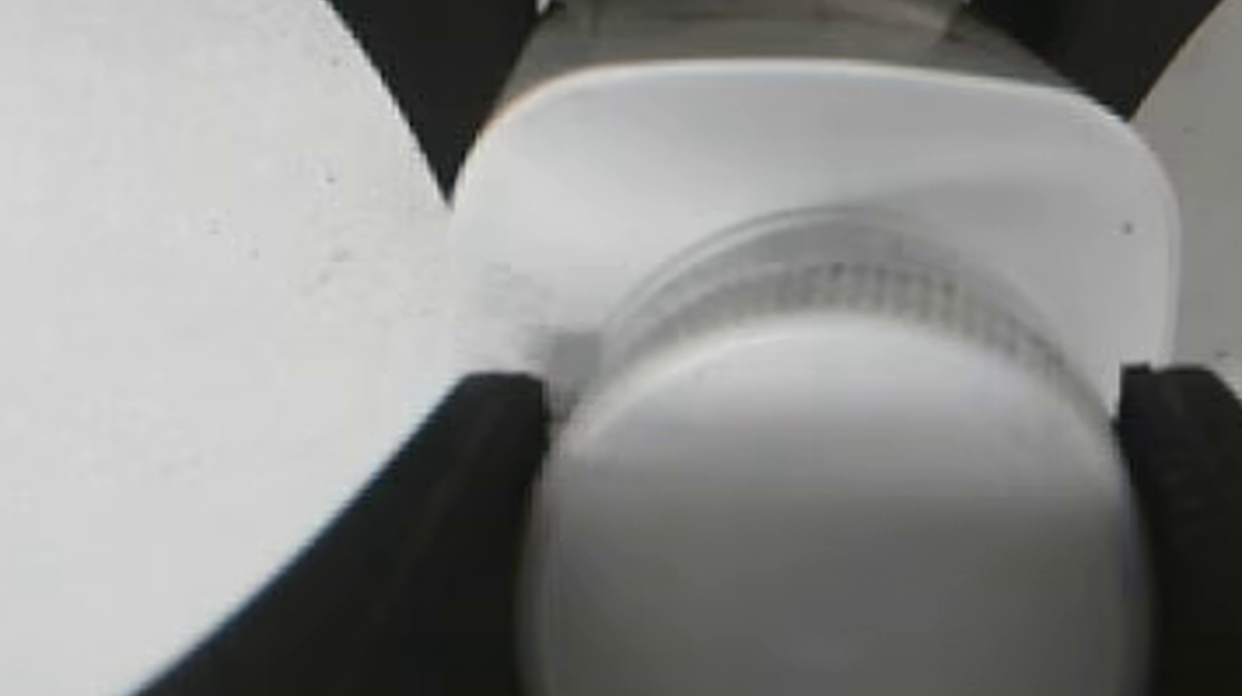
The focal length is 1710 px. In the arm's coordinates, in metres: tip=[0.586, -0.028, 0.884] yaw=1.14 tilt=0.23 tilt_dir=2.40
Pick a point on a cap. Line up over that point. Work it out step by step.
Cap: at (841, 659)
Going straight down, the gripper lands at: (839, 504)
Error right in the image ≈ -0.002 m
Error up in the image ≈ 0.001 m
Image right, in the arm's axes = (cos(yaw), sin(yaw)) = (cos(1.14), sin(1.14)) = (0.418, 0.909)
Image up, in the arm's axes = (-sin(yaw), cos(yaw)) = (-0.909, 0.418)
Move = error right * image right + error up * image up = -0.002 * (0.418, 0.909) + 0.001 * (-0.909, 0.418) = (-0.002, -0.001) m
Target = tip + move = (0.586, -0.028) + (-0.002, -0.001) = (0.584, -0.029) m
Length of the move = sqrt((-0.002)^2 + (-0.001)^2) = 0.002 m
Lined up before moving (within 0.02 m)? 0.002 < 0.02, so yes
